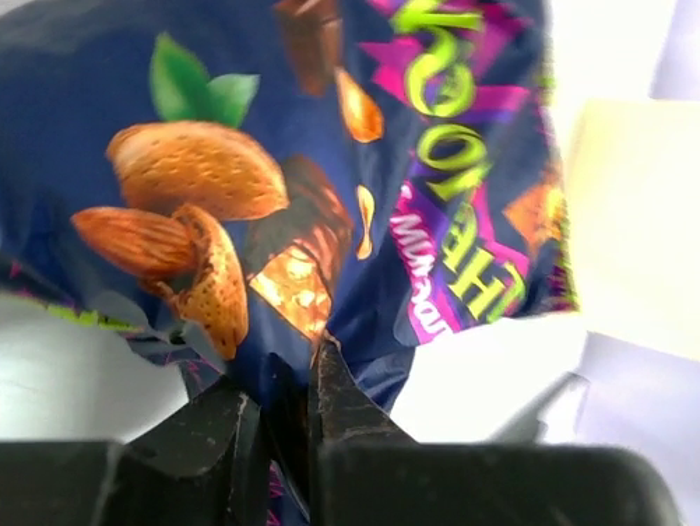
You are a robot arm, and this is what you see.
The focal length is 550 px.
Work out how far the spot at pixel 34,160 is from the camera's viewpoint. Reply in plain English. Relative to the camera, the spot at pixel 34,160 sits at a depth of 101 mm.
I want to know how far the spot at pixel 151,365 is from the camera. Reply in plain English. The range from the camera to the spot at pixel 151,365 is 190 mm.
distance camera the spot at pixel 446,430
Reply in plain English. The range from the camera to the spot at pixel 446,430 is 466 mm.
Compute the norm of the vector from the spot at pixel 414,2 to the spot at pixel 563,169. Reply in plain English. The Euclidean distance from the spot at pixel 414,2 to the spot at pixel 563,169 measures 415 mm.
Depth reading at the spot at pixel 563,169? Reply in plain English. Seen from the camera, the spot at pixel 563,169 lies at a depth of 527 mm.
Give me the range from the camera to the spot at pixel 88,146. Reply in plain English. The spot at pixel 88,146 is at a depth of 104 mm.
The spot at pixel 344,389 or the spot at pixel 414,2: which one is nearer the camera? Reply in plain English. Looking at the spot at pixel 344,389 and the spot at pixel 414,2, the camera sits closer to the spot at pixel 344,389.
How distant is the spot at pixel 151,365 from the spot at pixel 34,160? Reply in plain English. Measured in 3D, the distance from the spot at pixel 34,160 to the spot at pixel 151,365 is 105 mm.
